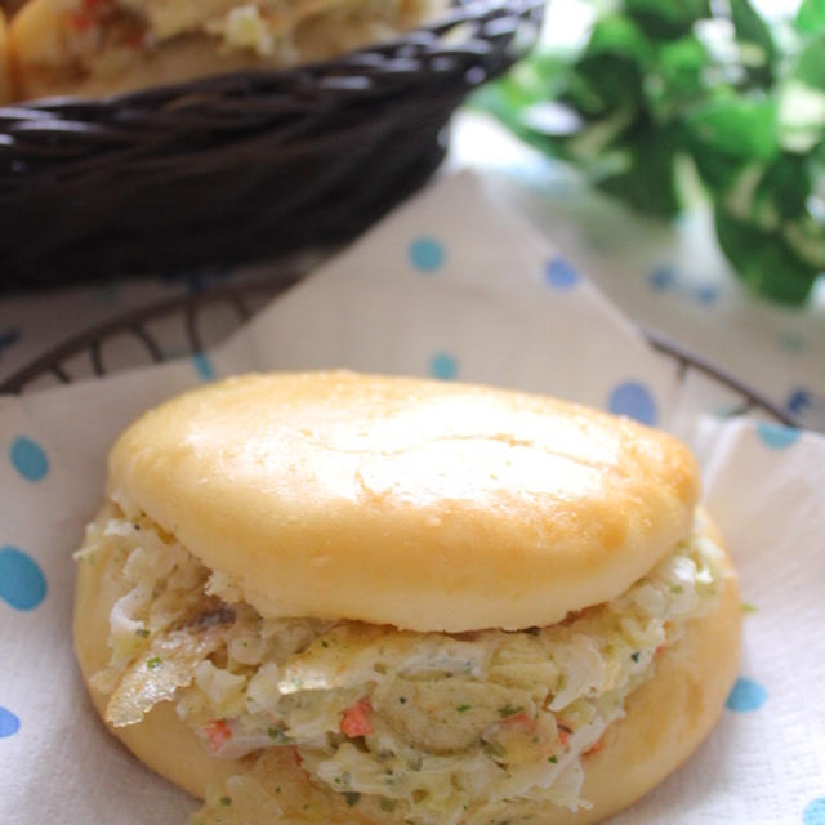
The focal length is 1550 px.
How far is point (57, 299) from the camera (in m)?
0.32
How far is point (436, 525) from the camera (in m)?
0.22
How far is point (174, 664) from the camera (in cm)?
22.3
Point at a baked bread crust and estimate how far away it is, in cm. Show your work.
Pixel: (407, 495)
Edges: (114, 475), (691, 521)
Size in the image = sqrt((691 - 114)^2 + (521 - 475)^2) = 579 px
True size: about 8.5 cm
Depth = focal length * true size / size in the image = 1550 * 8.5 / 579 = 22.8 cm
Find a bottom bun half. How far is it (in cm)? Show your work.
Pixel: (606, 768)
Edges: (101, 712), (714, 722)
Size in the image = sqrt((714 - 101)^2 + (722 - 712)^2) = 613 px
True size: about 9.3 cm
Depth = focal length * true size / size in the image = 1550 * 9.3 / 613 = 23.5 cm
